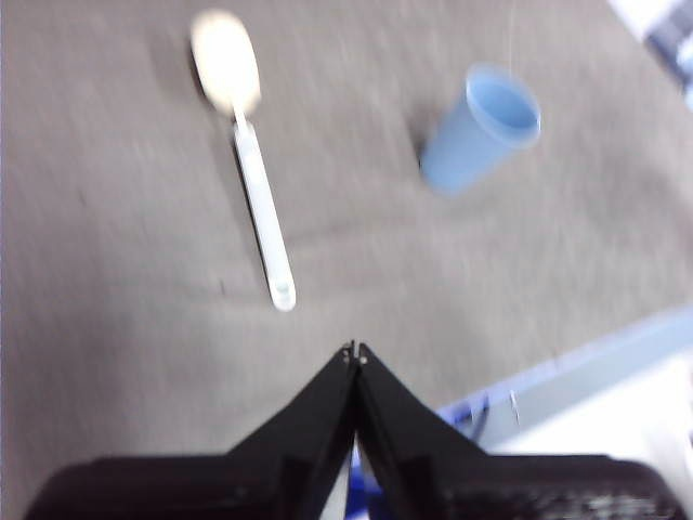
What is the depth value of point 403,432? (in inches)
3.3 in

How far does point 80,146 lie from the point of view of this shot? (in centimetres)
38.5 cm

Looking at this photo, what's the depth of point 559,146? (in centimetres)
65.0 cm

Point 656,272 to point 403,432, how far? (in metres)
0.634 m

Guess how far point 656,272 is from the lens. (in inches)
23.8 in

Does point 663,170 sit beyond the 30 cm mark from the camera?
yes

